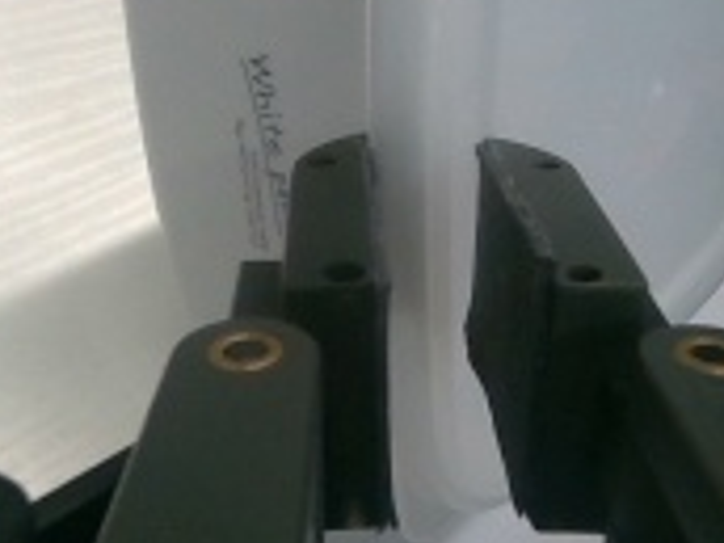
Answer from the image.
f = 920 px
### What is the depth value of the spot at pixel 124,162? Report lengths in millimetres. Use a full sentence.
From the lens, the spot at pixel 124,162 is about 447 mm away.

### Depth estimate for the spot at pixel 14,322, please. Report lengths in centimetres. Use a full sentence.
The camera sees the spot at pixel 14,322 at a depth of 37.2 cm.

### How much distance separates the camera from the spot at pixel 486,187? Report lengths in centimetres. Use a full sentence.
The spot at pixel 486,187 appears at a camera distance of 10.6 cm.

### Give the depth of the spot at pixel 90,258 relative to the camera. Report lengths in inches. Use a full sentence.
From the lens, the spot at pixel 90,258 is about 15.9 in away.

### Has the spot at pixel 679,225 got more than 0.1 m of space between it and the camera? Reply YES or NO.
YES.

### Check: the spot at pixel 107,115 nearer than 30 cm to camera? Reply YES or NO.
NO.

